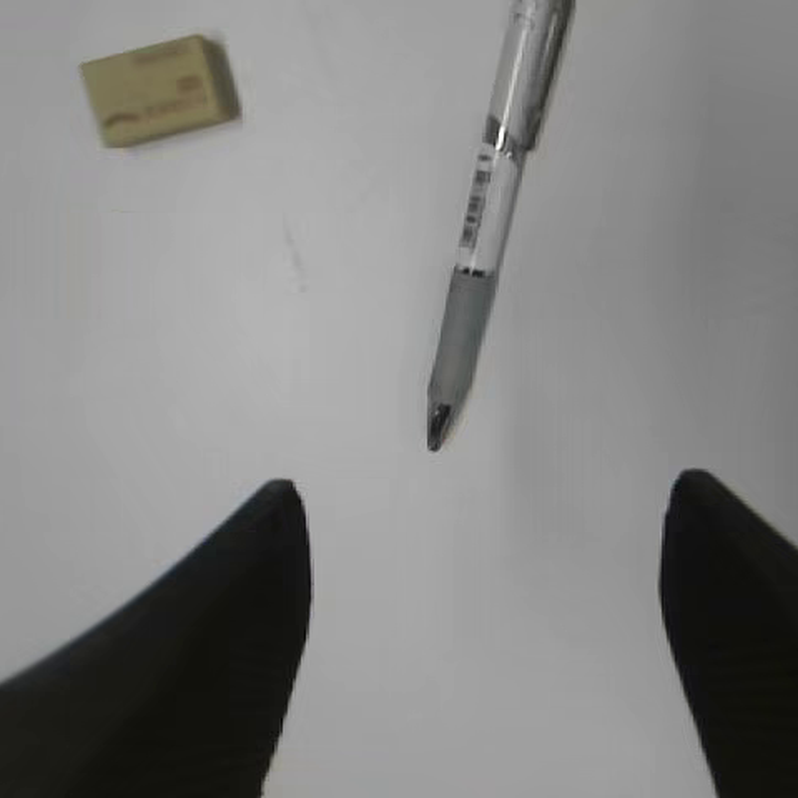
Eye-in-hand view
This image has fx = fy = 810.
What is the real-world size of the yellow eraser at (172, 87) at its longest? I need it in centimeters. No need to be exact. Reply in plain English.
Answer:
Taking its longest dimension, the yellow eraser at (172, 87) measures about 3 cm.
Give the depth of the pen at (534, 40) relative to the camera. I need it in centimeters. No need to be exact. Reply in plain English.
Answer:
The range from the camera to the pen at (534, 40) is 21 cm.
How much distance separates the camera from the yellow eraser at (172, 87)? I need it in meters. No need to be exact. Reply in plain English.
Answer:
The yellow eraser at (172, 87) lies at roughly 0.20 m from the camera.
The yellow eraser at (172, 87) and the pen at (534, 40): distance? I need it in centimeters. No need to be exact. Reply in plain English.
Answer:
Taking depth into account, the yellow eraser at (172, 87) and the pen at (534, 40) are 9 cm apart.
